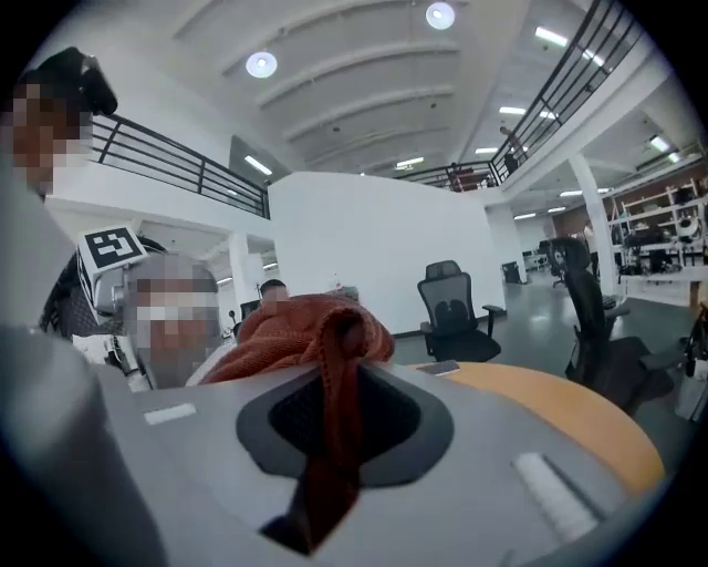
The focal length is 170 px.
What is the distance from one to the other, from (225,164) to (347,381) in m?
4.017

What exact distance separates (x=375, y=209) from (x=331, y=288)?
56.96 inches

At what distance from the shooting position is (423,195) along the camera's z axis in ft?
7.858

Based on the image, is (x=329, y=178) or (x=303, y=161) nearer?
(x=329, y=178)

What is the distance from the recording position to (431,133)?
3.494 meters

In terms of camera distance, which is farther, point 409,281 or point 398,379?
point 409,281

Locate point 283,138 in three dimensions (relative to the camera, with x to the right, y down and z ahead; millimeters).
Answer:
(-1714, -3540, 3308)

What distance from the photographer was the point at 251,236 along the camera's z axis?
8.539 ft

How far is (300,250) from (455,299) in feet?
7.982

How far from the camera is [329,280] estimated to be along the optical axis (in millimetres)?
2656

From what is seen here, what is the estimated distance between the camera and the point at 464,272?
4.605 feet

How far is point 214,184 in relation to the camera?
2.101 m

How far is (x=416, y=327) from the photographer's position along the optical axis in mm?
2413

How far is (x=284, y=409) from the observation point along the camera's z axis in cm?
5.6

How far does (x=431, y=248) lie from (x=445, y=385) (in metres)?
2.615

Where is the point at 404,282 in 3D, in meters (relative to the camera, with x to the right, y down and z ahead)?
(0.789, 0.063, 2.416)

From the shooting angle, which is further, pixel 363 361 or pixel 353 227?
pixel 353 227
